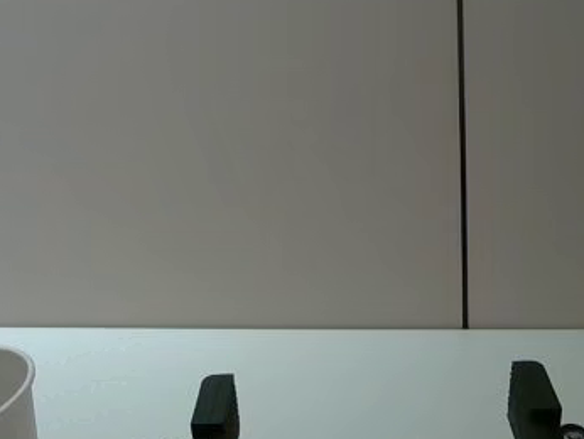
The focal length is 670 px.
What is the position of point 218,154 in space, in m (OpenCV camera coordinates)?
(-0.054, -0.049, 0.506)

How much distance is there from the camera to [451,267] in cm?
50.0

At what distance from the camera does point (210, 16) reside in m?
0.467

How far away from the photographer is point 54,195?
547mm

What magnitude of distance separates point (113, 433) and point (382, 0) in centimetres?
33.5

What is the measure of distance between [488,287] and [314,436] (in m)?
0.177

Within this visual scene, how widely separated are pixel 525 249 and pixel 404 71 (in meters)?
0.160

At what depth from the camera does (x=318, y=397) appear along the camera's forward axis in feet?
1.500

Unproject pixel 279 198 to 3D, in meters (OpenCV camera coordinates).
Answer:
(-0.009, -0.016, 0.508)

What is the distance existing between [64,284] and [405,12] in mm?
357

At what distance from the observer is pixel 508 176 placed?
1.518 ft

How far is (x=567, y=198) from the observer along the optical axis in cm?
45.9

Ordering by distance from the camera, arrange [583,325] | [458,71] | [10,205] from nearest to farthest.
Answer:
1. [458,71]
2. [583,325]
3. [10,205]

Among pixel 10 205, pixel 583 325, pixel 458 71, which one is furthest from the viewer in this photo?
pixel 10 205

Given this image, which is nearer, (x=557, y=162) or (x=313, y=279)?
(x=557, y=162)

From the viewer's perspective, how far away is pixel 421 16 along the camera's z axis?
1.427 feet

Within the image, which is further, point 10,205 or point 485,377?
point 10,205

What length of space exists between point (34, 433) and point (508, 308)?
34.0cm

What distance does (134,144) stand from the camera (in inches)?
20.36

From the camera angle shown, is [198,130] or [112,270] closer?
[198,130]

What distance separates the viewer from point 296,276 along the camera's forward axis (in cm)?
53.1

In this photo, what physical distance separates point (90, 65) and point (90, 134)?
0.053 m

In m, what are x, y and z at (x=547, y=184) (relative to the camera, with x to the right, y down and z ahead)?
(0.182, -0.025, 0.459)
